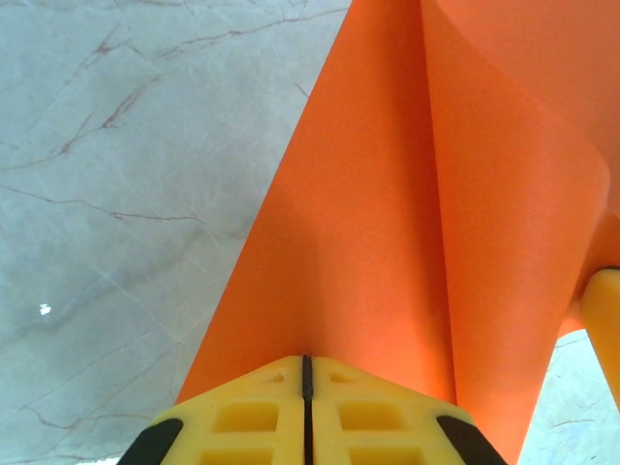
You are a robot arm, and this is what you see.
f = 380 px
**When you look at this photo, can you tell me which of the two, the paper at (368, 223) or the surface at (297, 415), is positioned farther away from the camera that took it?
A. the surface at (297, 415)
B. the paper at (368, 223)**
B

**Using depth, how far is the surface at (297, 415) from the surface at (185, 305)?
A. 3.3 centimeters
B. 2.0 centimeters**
A

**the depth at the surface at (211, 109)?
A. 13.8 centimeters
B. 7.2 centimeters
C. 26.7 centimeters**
B

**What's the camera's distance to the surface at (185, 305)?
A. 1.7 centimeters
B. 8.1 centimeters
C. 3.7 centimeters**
B

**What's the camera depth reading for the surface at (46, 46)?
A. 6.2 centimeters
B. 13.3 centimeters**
A

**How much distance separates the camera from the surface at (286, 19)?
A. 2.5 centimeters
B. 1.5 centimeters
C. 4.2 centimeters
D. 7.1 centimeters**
D

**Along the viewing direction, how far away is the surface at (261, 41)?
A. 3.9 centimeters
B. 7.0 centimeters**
B

